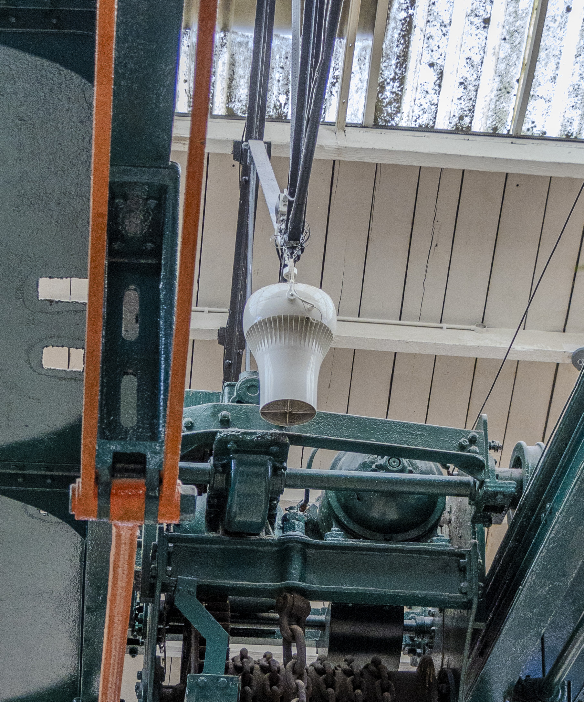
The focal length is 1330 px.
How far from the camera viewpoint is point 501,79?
476 inches

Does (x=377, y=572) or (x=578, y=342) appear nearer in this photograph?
(x=377, y=572)

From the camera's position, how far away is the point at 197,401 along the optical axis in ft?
20.5

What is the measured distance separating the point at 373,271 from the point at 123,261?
8.75 meters

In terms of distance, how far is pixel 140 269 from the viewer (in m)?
4.35

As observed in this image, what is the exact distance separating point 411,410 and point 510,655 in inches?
305

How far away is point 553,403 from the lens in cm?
1404

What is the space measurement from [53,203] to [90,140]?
0.85ft

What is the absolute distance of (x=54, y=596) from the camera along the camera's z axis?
5917mm

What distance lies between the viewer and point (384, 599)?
609 centimetres

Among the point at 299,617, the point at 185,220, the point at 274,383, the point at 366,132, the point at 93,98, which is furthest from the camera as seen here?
the point at 366,132

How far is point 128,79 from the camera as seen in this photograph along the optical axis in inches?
161

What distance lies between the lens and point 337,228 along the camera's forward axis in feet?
41.9

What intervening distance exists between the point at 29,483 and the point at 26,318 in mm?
883

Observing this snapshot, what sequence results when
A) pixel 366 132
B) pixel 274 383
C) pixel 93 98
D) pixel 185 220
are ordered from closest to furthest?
pixel 185 220 < pixel 93 98 < pixel 274 383 < pixel 366 132

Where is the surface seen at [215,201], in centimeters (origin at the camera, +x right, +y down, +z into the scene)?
(-71, -138, 1244)

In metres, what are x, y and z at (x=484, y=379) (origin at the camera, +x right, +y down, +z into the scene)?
(1.97, 0.30, 13.86)

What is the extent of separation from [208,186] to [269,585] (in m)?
7.01

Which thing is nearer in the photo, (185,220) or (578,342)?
(185,220)

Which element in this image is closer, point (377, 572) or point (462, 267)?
point (377, 572)

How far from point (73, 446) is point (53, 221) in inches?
45.0

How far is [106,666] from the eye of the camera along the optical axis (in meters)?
4.59

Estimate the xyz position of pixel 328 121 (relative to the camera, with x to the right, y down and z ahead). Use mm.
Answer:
(312, -2016, 11942)
